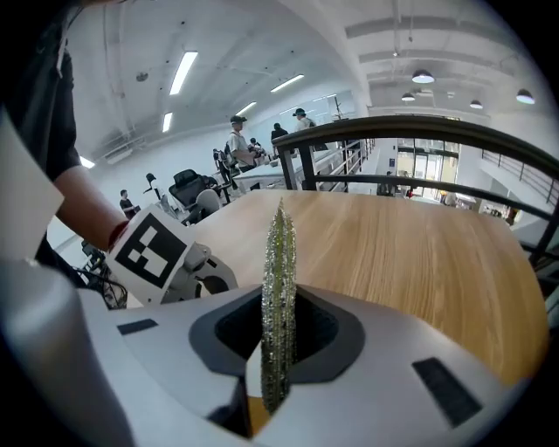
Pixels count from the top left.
How do the spot at pixel (324,254) and the spot at pixel (212,182) compare, which is closer to the camera? The spot at pixel (324,254).
I'd like the distance from the camera to the spot at pixel (183,124). (Unit: feet) 11.7 ft.
Let me know the depth of the spot at pixel (298,251). (Unit: feet) 1.1 ft.
What is the distance between the camera and the spot at pixel (206,206) (feet)? 3.9 ft.
In terms of depth, which comes first from the camera: the spot at pixel (185,141) or the spot at pixel (227,117)? The spot at pixel (185,141).
Straight-line distance, the spot at pixel (206,206) to the spot at pixel (183,124) (feet)? 16.4 ft.
